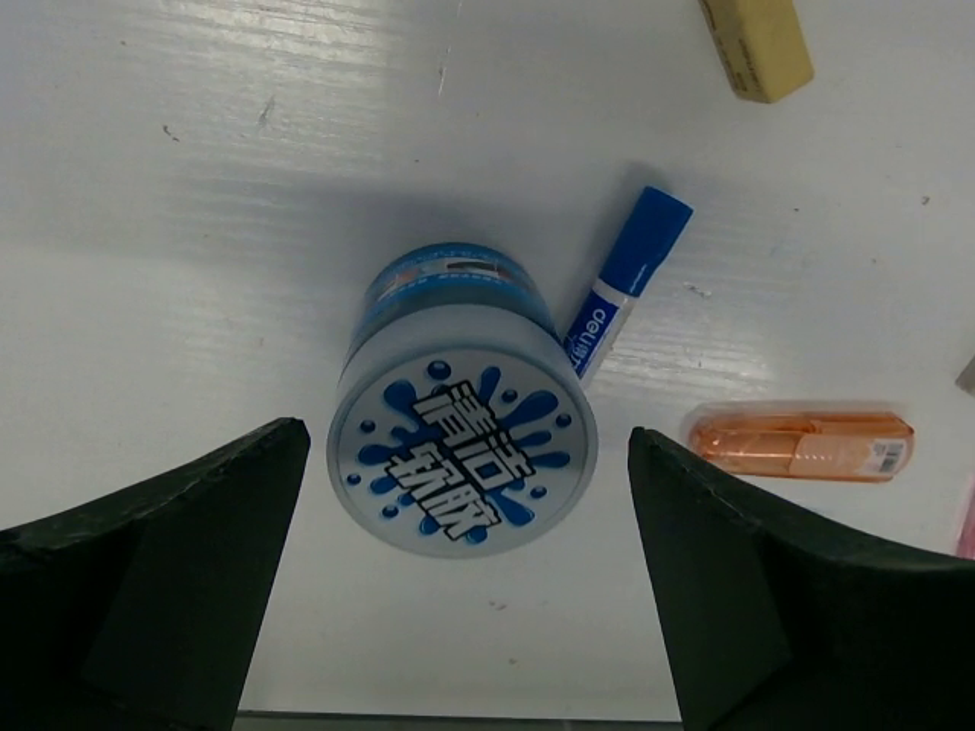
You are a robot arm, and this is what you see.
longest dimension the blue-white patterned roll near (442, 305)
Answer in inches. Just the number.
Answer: 3.4
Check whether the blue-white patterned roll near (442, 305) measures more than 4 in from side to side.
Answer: no
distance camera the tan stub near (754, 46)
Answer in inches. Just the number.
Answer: 5.8
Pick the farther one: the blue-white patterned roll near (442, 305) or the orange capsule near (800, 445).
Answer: orange capsule
